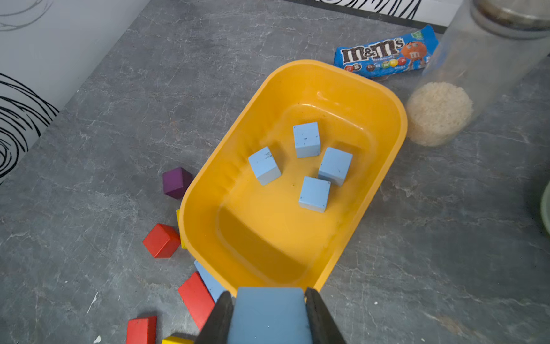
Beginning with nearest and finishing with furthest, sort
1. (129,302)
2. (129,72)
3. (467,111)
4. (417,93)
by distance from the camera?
1. (467,111)
2. (417,93)
3. (129,302)
4. (129,72)

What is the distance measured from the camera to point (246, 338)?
2.81 inches

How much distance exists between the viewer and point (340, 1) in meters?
0.396

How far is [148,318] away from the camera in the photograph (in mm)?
243

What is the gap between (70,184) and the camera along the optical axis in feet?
1.156

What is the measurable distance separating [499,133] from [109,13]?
73.9 centimetres

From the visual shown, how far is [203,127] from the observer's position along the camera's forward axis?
34.0cm

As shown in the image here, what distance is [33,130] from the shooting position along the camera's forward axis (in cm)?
44.9

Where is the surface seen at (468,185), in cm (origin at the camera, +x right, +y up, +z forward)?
(21.4, -1.4, 24.5)

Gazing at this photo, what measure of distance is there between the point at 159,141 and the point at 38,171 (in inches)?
9.81

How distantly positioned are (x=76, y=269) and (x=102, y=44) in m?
0.471

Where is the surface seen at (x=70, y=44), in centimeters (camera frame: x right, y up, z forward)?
(-43.9, 25.4, 44.8)

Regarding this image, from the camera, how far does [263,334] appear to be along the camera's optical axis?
0.073 metres

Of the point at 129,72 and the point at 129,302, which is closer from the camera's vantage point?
the point at 129,302

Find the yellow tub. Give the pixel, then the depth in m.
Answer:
(395, 120), 0.225 m

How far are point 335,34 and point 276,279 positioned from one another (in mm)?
349

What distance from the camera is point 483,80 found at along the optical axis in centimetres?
17.5

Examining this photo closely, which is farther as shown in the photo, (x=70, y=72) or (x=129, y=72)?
(x=70, y=72)
